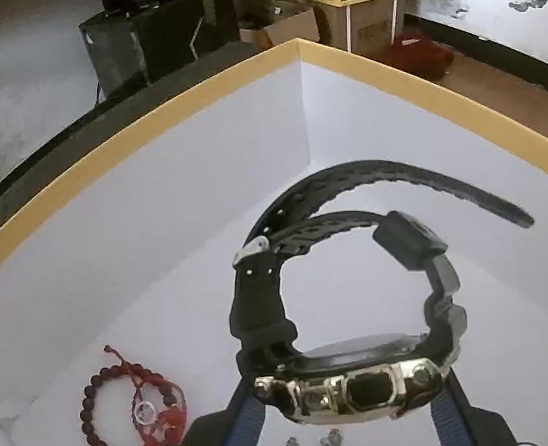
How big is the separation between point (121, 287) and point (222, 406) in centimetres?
9.5

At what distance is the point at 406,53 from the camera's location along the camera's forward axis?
3.995 feet

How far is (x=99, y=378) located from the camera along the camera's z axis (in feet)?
0.689

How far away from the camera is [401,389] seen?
0.079 metres

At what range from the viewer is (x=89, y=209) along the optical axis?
7.57 inches

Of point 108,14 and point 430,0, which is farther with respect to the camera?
point 430,0

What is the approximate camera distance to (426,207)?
0.731ft

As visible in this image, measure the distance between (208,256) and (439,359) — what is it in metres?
0.196

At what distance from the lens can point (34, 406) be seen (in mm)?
206

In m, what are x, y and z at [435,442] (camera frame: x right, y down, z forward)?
(0.075, 0.105, 0.159)

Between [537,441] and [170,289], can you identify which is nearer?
[537,441]

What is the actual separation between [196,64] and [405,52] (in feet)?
3.240

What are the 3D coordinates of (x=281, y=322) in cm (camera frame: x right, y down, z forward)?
(0.2, 2.8, 10.9)

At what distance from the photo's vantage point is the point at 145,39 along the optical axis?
0.862 metres

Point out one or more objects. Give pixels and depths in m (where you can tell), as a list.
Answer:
- dark red bead bracelet (104,417)
- black watch (348,375): 0.083 m

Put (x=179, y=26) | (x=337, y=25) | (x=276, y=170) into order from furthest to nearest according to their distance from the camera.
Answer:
(x=337, y=25) → (x=179, y=26) → (x=276, y=170)

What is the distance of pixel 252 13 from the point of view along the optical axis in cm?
121.9

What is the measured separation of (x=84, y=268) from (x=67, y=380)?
0.076 meters
